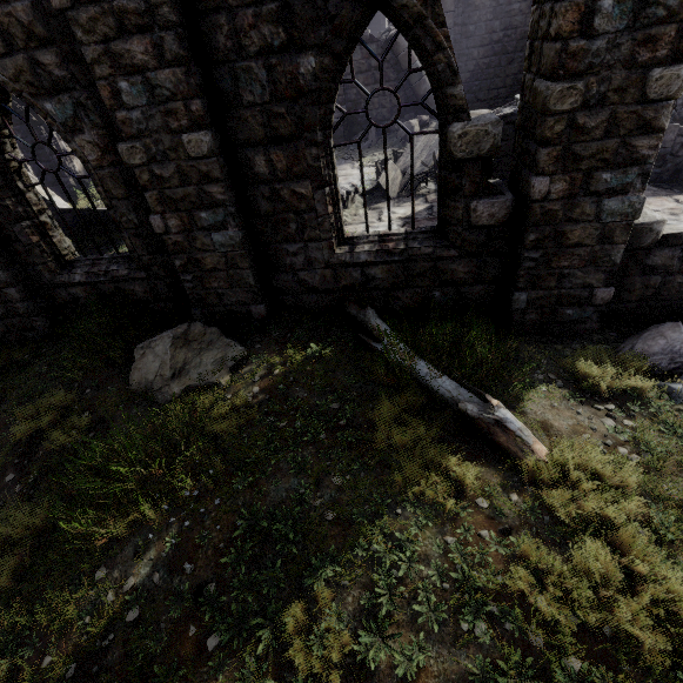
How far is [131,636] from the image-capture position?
10.9 ft

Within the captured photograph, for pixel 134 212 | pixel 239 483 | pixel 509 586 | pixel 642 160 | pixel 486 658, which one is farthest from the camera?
pixel 134 212

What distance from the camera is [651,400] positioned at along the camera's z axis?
485 centimetres

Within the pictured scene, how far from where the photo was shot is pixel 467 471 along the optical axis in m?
3.88

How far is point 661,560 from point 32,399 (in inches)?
320

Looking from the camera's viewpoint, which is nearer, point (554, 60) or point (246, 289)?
point (554, 60)

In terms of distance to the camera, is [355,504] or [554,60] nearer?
[355,504]

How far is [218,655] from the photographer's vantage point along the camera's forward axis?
3.01m

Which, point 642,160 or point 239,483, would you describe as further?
point 642,160

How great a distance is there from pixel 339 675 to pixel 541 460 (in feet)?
8.74

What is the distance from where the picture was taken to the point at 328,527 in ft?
12.0

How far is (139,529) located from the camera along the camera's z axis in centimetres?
404

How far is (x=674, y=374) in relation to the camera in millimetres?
5200

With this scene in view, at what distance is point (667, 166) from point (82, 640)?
13476 millimetres

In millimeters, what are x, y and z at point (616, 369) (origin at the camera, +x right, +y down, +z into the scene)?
(3819, 399, 5353)

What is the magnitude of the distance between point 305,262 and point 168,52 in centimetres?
311

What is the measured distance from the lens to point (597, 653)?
279 cm

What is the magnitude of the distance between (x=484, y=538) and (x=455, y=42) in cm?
2322

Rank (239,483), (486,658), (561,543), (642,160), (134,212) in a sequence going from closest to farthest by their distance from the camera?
1. (486,658)
2. (561,543)
3. (239,483)
4. (642,160)
5. (134,212)

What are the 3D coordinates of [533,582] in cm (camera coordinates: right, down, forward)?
(154, 194, 307)

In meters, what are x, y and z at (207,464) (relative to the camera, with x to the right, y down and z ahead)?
(-1.65, 1.51, 4.54)

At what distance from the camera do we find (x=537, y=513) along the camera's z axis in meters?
3.59

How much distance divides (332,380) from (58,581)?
371cm
